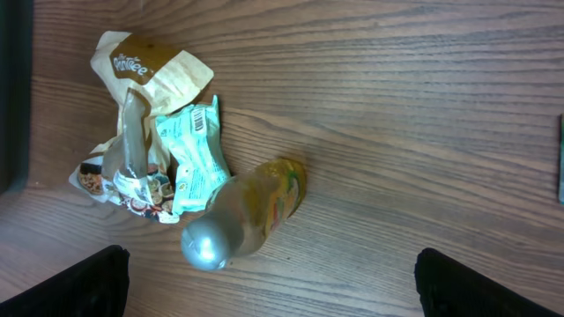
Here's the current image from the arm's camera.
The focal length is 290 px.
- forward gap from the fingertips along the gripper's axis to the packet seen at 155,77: 9 inches
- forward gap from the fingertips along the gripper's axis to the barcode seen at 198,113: 9 inches
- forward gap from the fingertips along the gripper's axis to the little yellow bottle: 4 inches
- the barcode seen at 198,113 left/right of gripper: left
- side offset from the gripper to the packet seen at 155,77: left 5 inches
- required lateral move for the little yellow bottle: left
